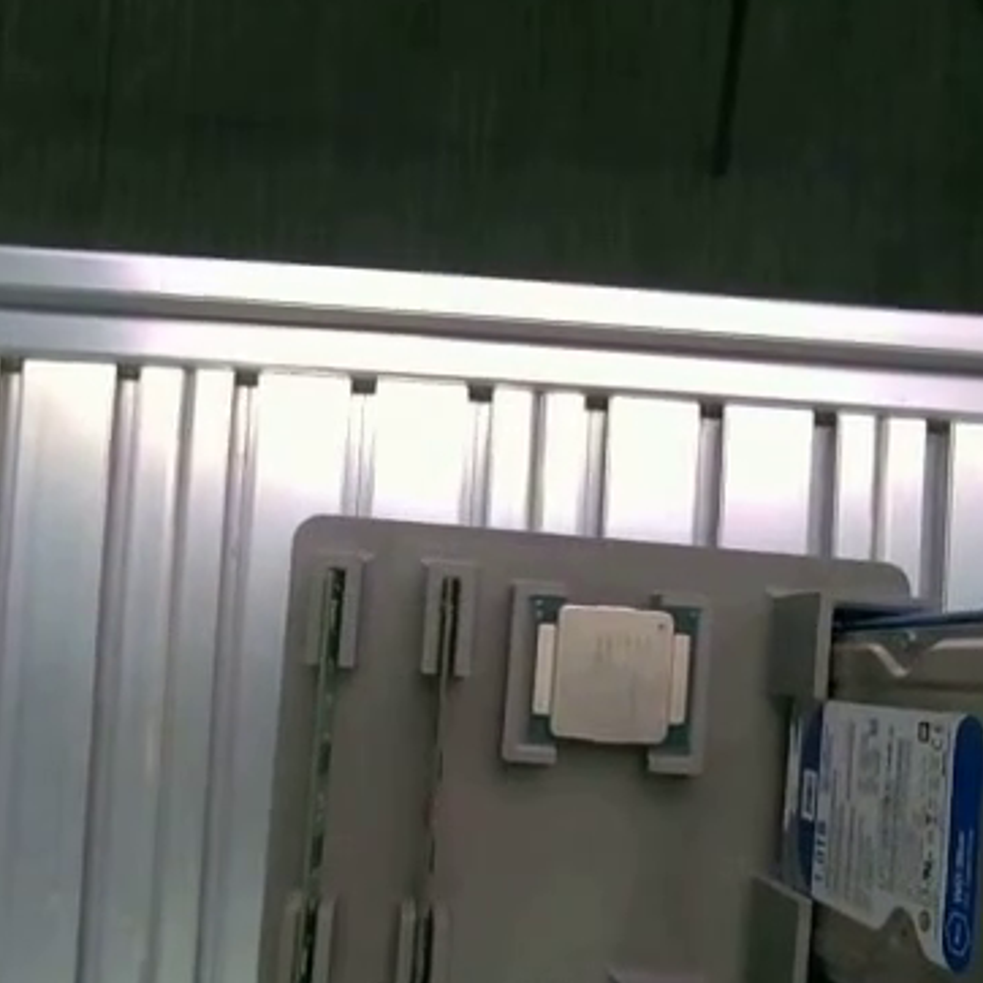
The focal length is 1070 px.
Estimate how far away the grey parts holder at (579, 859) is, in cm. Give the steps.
Physical size ~ 16.6 cm
Edges: (273, 811), (774, 853)
Size in pixels = sqrt((774 - 273)**2 + (853 - 811)**2) = 503 px
Depth = focal length * physical size / size in pixels = 1070 * 16.6 / 503 = 35.3 cm
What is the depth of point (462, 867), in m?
0.35
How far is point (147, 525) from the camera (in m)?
0.36
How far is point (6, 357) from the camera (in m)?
0.36
